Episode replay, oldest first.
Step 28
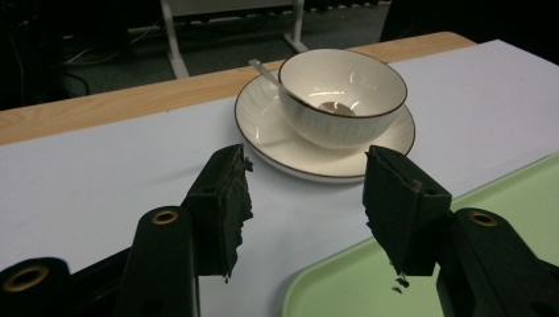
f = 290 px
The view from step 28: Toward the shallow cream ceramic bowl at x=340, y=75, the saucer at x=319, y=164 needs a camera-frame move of 2.5 cm to the right, 9.1 cm up and 2.2 cm forward.
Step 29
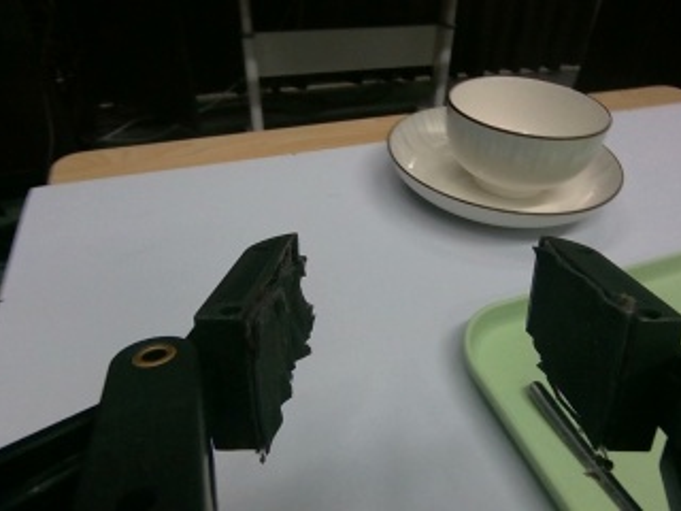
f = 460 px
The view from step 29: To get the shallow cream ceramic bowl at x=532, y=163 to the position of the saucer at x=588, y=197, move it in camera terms 5.4 cm to the right, 1.8 cm down and 3.6 cm forward.
